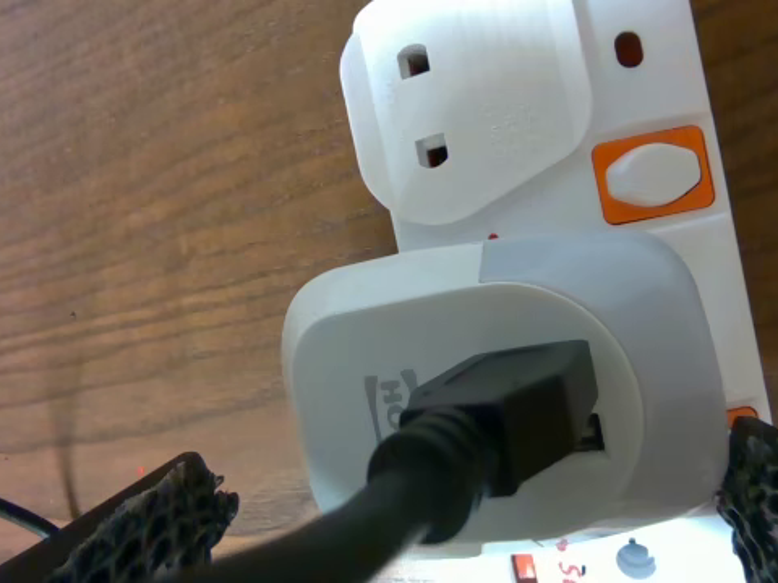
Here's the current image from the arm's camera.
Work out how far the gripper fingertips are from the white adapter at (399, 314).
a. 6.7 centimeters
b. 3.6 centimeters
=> b
